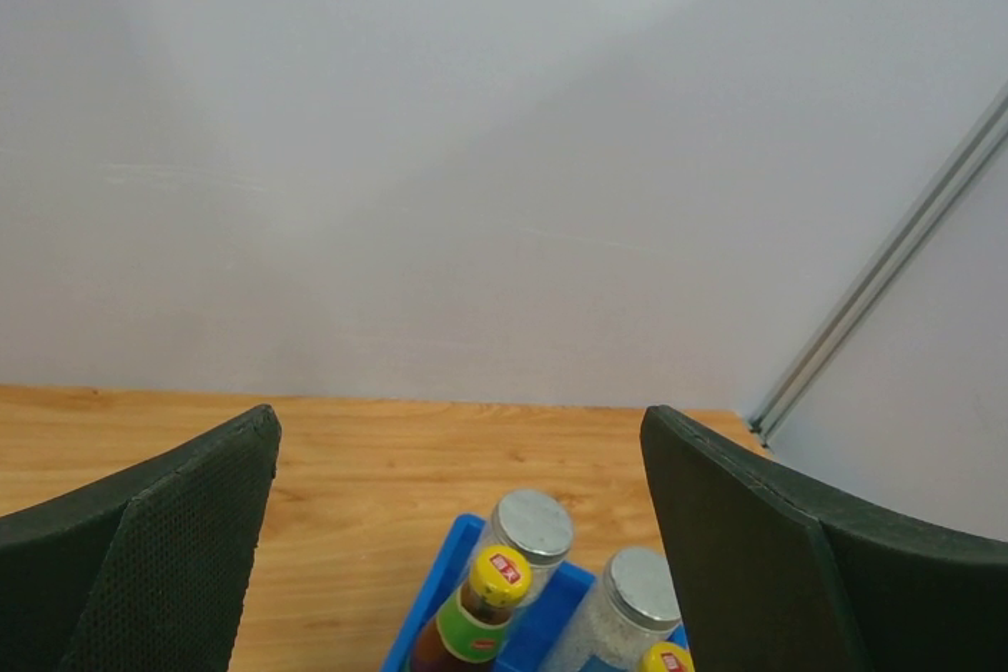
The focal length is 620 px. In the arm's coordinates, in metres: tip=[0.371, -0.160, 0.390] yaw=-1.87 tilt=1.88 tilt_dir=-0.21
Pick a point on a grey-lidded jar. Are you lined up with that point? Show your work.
Grey-lidded jar: pixel (534, 528)
Spot straight below the gripper: below the picture
Error right in the picture ≈ 0.109 m
Error up in the picture ≈ 0.173 m
Picture right, in the arm's axes = (cos(yaw), sin(yaw)) = (cos(-1.87), sin(-1.87)) = (-0.295, -0.956)
Picture up, in the arm's axes = (-sin(yaw), cos(yaw)) = (0.956, -0.295)
Move = error right × picture right + error up × picture up = 0.109 × (-0.295, -0.956) + 0.173 × (0.956, -0.295) = (0.133, -0.155) m
Target = tip + move = (0.371, -0.160) + (0.133, -0.155) = (0.504, -0.315) m
Length of the move = √(0.133² + (-0.155)²) = 0.204 m
Lined up (within 0.02 m)? 0.204 ≥ 0.02, so no
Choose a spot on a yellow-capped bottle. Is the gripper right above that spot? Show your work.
Yellow-capped bottle: pixel (493, 579)
Spot straight below the gripper: below the picture
Error right in the picture ≈ 0.066 m
Error up in the picture ≈ 0.095 m
Picture right, in the arm's axes = (cos(yaw), sin(yaw)) = (cos(-1.87), sin(-1.87)) = (-0.295, -0.956)
Picture up, in the arm's axes = (-sin(yaw), cos(yaw)) = (0.956, -0.295)
Move = error right × picture right + error up × picture up = 0.066 × (-0.295, -0.956) + 0.095 × (0.956, -0.295) = (0.071, -0.091) m
Target = tip + move = (0.371, -0.160) + (0.071, -0.091) = (0.442, -0.251) m
Length of the move = √(0.071² + (-0.091)²) = 0.115 m
Lined up (within 0.02 m)? 0.115 ≥ 0.02, so no
